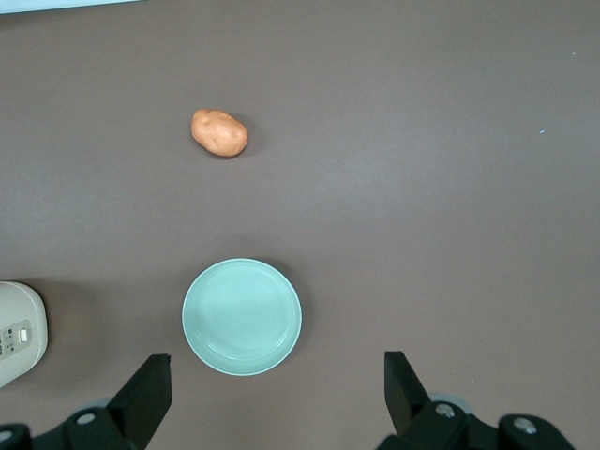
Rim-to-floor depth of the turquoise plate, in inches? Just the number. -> 0.7
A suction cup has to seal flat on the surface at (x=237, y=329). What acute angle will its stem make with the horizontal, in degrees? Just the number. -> 89
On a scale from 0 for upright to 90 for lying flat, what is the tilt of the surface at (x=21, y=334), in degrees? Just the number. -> 2
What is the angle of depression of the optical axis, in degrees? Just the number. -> 87
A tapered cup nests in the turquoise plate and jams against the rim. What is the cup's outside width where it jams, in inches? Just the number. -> 7.3
